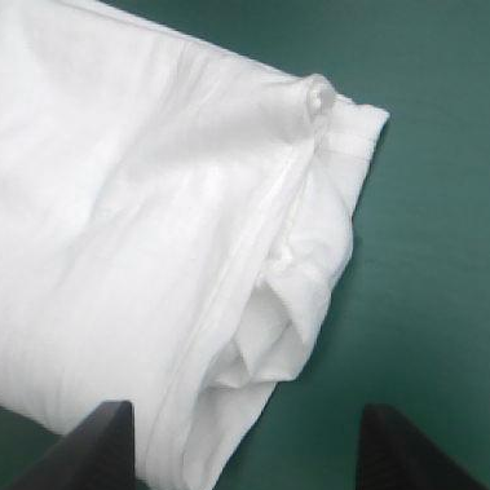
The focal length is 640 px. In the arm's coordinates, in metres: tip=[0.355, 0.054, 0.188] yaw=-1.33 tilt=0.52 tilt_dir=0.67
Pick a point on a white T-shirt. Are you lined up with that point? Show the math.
White T-shirt: pixel (89, 207)
Going straight down, the gripper lands at: (311, 403)
Offset right in the image ≈ -0.085 m
Offset up in the image ≈ 0.071 m
Image right, in the arm's axes = (cos(yaw), sin(yaw)) = (cos(-1.33), sin(-1.33)) = (0.238, -0.971)
Image up, in the arm's axes = (-sin(yaw), cos(yaw)) = (0.971, 0.238)
Move = offset right · image right + offset up · image up = -0.085 · (0.238, -0.971) + 0.071 · (0.971, 0.238) = (0.049, 0.099) m
New position = tip + move = (0.355, 0.054) + (0.049, 0.099) = (0.404, 0.153) m
Distance to move = √(0.049² + 0.099²) = 0.110 m
Lined up (within 0.02 m)? 0.110 ≥ 0.02, so no
